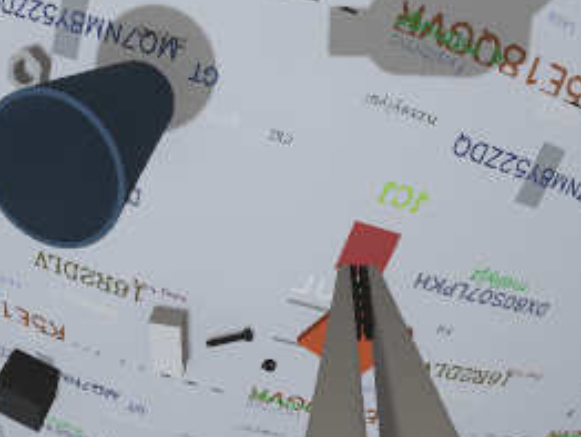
What is the distance that the fingertips are from the bolt @ x=231, y=338? Round it. Answer: 10 inches
I'd like the distance from the camera to the block @ x=25, y=389. Round it. Answer: 13 inches
Tell me whether the block @ x=169, y=340 is left or right of the end effector. Answer: left
